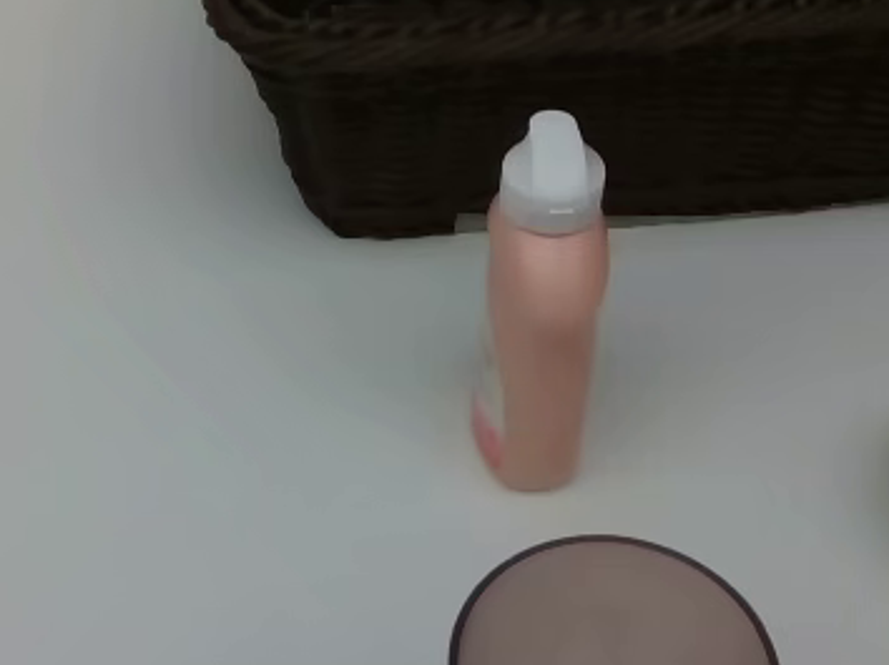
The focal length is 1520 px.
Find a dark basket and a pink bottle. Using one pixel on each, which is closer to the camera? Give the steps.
Dark basket: at (777, 23), depth: about 46.5 cm
Pink bottle: at (546, 227), depth: about 40.7 cm
Depths: 40.7 < 46.5
Answer: pink bottle
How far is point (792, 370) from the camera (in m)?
0.505
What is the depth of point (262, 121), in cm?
58.8
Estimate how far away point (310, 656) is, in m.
0.432
